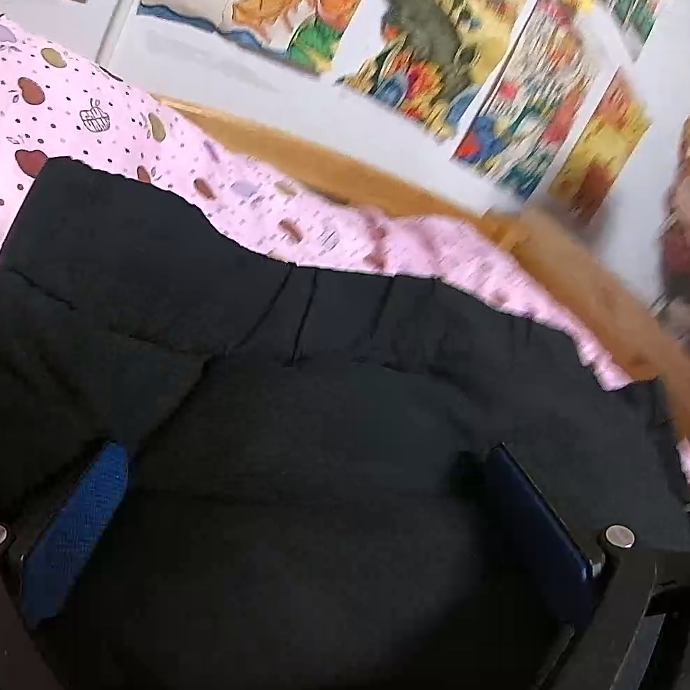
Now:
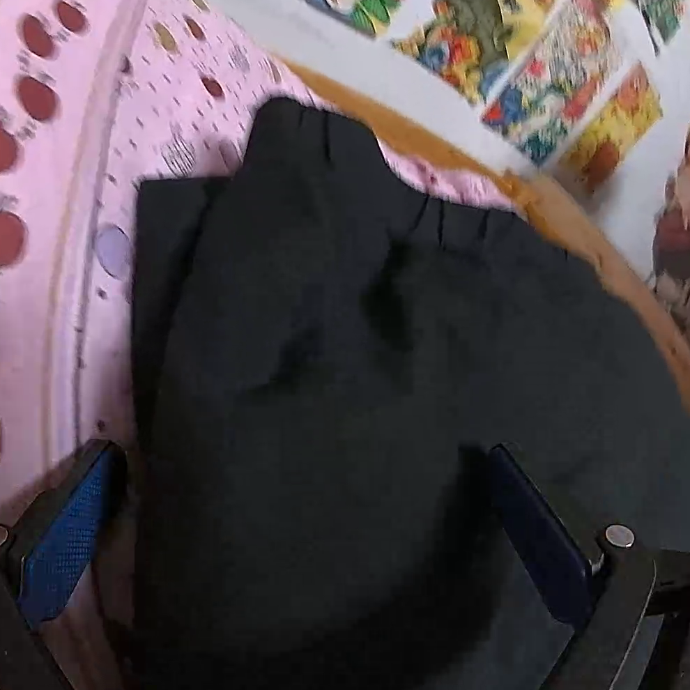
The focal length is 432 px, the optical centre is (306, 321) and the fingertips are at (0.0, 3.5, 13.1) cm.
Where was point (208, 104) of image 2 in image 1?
[17, 188]
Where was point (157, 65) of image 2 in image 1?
out of view
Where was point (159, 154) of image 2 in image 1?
out of view
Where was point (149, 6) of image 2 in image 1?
out of view
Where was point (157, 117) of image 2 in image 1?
out of view
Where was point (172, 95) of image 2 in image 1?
out of view
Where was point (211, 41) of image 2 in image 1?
[54, 103]
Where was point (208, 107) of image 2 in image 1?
[17, 192]
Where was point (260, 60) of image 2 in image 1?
[133, 116]
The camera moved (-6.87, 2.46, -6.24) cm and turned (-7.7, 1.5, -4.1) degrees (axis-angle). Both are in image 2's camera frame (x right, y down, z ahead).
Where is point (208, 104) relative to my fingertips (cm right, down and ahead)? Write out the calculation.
Match in image 1: (17, 188)
Lens distortion: too large to triangulate
Estimated depth ≈ 19.1 cm
Right of the camera ≈ -4.9 cm
Down from the camera ≈ -10.8 cm
From the fingertips = (right, down, depth) - fingertips = (-4.9, -10.8, 19.1) - (0.0, 3.5, 13.1) = (-4.9, -14.3, 6.0) cm
Between the fingers? no
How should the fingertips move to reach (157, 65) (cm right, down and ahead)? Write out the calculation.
Match in image 1: out of view, so can't triangulate
Estimated depth ≈ 16.2 cm
Right of the camera ≈ -6.8 cm
Down from the camera ≈ -11.7 cm
From the fingertips = (right, down, depth) - fingertips = (-6.8, -11.7, 16.2) - (0.0, 3.5, 13.1) = (-6.8, -15.2, 3.1) cm
Between the fingers? no
